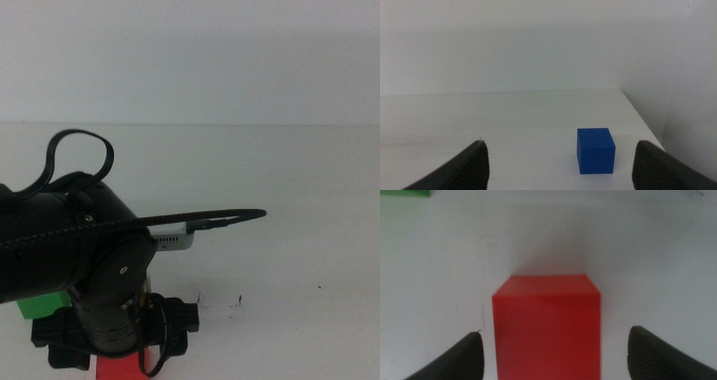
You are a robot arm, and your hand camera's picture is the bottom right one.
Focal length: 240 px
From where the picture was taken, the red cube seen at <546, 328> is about 12 centimetres away.
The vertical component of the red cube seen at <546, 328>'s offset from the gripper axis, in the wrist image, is 1 centimetre up.
